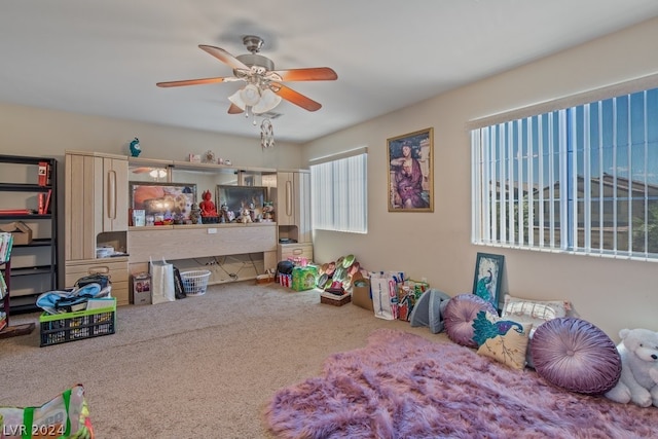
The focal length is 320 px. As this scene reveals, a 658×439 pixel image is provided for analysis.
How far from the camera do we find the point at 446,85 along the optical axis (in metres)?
3.29

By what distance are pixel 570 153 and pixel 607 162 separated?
262mm

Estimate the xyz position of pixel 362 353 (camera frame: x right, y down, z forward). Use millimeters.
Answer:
(267, 1067, 2545)

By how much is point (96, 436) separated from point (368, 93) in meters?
3.49

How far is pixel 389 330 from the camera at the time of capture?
302 centimetres

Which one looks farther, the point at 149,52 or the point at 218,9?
the point at 149,52

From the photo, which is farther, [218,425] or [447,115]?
[447,115]

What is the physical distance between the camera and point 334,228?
5.23 meters

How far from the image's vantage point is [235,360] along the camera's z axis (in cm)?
249

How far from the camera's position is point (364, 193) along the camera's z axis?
15.2 feet

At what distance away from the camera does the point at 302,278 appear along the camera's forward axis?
463cm

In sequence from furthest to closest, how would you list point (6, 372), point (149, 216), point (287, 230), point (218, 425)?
point (287, 230)
point (149, 216)
point (6, 372)
point (218, 425)

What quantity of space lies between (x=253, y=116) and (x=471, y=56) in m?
2.66

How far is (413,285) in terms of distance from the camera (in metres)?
3.47

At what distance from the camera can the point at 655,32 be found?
214 cm

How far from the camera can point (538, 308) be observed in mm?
2660

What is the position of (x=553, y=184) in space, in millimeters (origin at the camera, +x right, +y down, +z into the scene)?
(1904, -296, 2701)

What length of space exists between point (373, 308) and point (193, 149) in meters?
3.59

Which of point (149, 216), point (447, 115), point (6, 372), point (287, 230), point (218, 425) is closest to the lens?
point (218, 425)

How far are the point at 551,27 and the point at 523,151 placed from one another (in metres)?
1.01

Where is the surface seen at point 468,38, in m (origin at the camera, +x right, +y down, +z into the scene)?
(1.04, -1.35, 2.37)

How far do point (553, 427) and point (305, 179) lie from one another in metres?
4.68

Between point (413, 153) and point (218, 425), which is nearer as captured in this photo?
point (218, 425)
